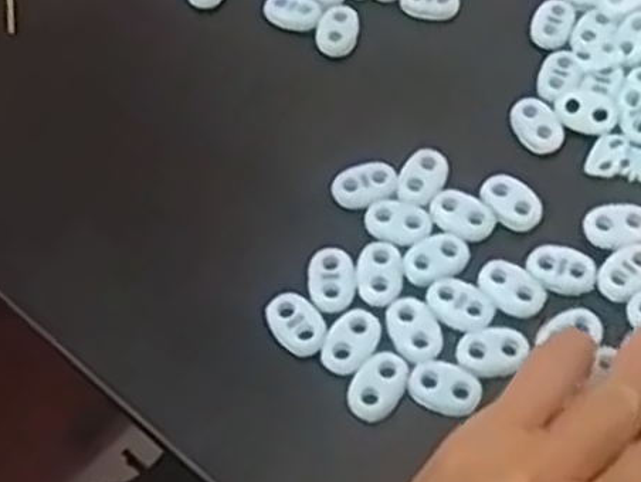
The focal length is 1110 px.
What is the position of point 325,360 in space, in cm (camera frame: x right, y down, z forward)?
(0.2, 3.7, 34.7)

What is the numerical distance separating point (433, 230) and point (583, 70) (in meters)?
0.087

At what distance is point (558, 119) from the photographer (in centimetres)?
38.5

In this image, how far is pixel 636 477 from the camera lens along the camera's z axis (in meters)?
0.277

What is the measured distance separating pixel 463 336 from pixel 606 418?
0.070m

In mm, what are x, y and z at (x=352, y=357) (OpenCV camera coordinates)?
(10, 36, 345)

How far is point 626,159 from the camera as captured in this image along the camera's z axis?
0.378 meters

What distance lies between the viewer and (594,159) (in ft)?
1.244

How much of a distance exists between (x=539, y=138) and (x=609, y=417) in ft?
0.420

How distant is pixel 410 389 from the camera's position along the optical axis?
0.341 meters

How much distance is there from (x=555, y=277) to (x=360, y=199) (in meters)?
0.071

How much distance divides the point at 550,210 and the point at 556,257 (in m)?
0.022

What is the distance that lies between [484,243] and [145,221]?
0.372 metres

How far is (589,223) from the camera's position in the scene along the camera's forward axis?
0.365 m

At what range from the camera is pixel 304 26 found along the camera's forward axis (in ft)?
1.377

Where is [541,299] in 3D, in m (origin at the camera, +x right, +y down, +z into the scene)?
(0.071, 0.019, 0.353)

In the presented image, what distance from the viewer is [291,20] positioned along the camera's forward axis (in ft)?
1.374

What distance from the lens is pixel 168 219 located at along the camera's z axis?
2.305 ft
